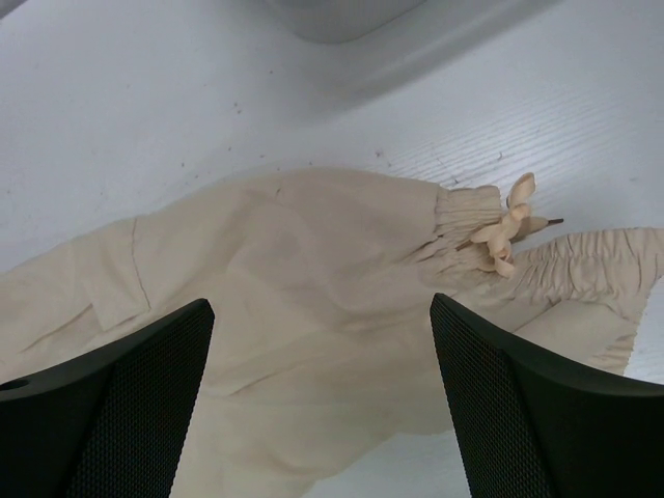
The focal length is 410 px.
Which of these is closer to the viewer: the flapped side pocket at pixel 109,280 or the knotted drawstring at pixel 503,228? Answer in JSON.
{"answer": "knotted drawstring"}
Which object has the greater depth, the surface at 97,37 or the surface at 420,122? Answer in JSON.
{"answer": "surface at 97,37"}
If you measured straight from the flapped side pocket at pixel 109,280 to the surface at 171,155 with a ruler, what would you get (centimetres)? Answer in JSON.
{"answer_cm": 13.3}
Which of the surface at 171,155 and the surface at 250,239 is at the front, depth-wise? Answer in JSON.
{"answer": "surface at 250,239"}
